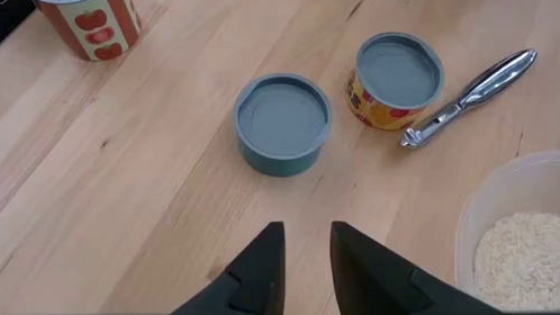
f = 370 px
On which side should I place a label so it stays clear of the shiny handle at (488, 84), left or right? Left
To centre the shiny handle in the photo, should the camera be panned left or right? Right
